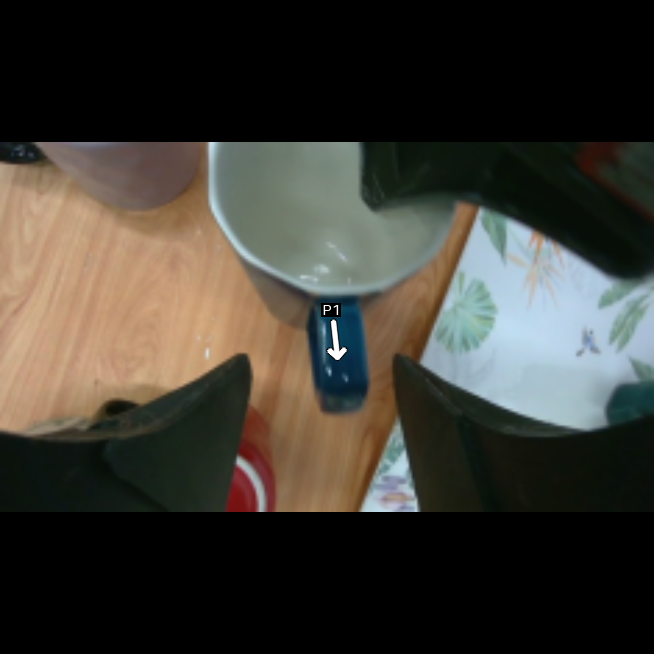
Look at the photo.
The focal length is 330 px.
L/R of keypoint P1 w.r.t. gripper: right
